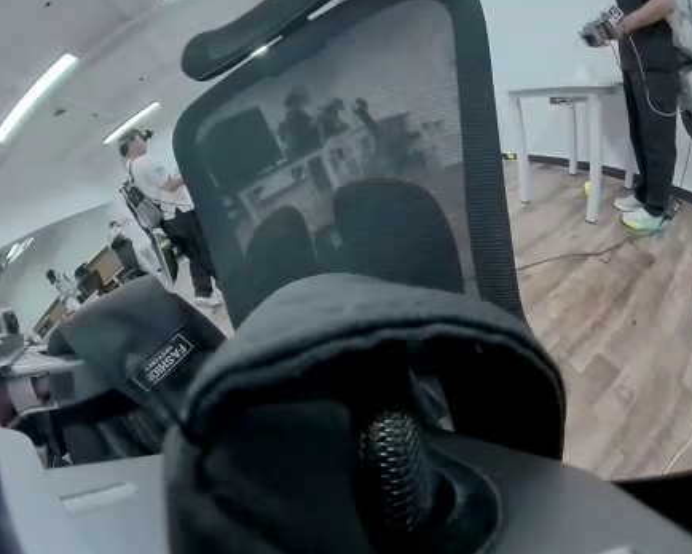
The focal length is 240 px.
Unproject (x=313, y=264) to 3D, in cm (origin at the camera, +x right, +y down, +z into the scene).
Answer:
(-4.3, -1.7, 31.8)

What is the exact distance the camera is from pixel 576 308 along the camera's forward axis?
2.308ft

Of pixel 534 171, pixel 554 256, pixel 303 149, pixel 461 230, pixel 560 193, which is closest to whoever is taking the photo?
pixel 461 230

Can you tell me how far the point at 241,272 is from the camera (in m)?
0.367

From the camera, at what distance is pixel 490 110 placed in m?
0.195

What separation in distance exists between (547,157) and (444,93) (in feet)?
8.506

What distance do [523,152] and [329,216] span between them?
1637 mm

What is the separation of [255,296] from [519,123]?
1.704m

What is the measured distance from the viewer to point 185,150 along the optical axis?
37.2 cm

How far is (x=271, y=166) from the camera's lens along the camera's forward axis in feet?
1.037

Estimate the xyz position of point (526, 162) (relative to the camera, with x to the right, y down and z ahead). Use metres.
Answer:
(1.155, -0.759, 1.259)

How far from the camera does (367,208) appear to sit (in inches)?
10.86

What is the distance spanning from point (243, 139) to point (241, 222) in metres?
0.128

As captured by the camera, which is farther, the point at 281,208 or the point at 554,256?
the point at 554,256

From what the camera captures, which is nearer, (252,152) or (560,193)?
(252,152)

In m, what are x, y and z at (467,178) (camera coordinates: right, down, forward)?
(0.125, -0.104, 0.225)

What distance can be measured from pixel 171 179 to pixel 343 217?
2031 mm

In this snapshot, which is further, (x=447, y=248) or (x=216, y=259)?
(x=216, y=259)

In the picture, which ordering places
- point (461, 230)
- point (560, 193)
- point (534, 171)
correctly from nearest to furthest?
point (461, 230)
point (560, 193)
point (534, 171)

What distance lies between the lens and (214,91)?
1.089 ft

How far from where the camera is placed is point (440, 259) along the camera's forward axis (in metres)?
0.258

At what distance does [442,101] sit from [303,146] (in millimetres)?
175

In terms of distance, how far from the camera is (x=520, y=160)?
1.271 m
